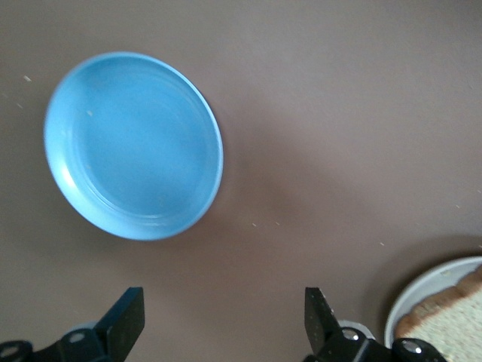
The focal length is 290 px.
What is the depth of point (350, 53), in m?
0.28
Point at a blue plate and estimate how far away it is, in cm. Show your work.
Position in the image: (134, 146)
Edges: (65, 78), (202, 215)
Apparent size = sqrt((202 - 65)^2 + (215 - 78)^2) = 194 px
Actual size ≈ 20.0 cm
Depth = focal length * actual size / apparent size = 290 * 20.0 / 194 = 29.9 cm
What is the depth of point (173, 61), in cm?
30.5
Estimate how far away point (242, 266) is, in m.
0.36
